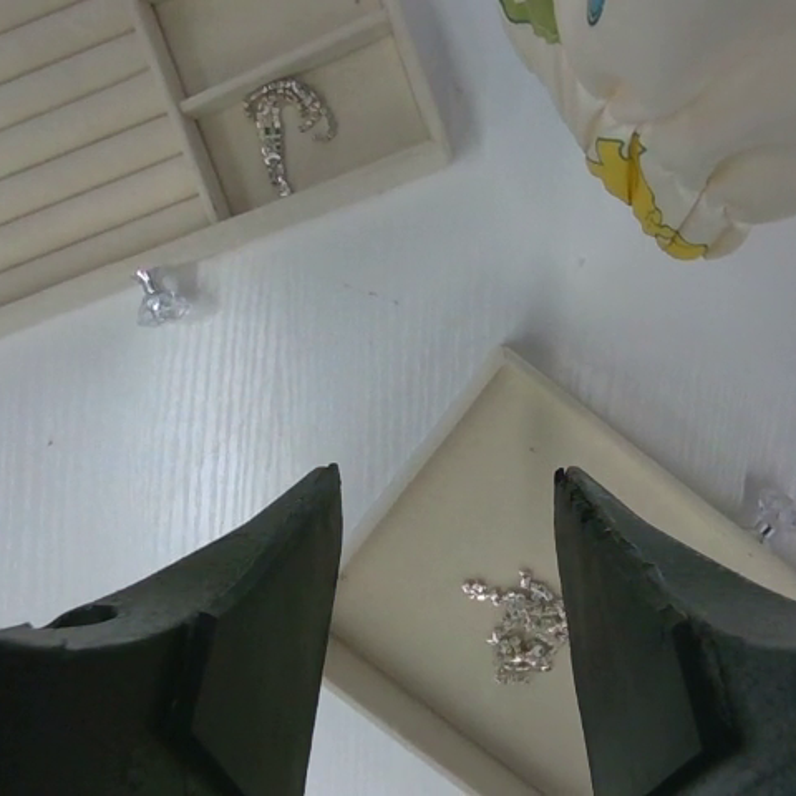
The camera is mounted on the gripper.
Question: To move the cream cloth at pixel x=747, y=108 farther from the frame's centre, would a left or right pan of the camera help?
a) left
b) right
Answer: a

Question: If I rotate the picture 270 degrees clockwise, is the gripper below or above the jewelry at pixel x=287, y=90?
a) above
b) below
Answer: a

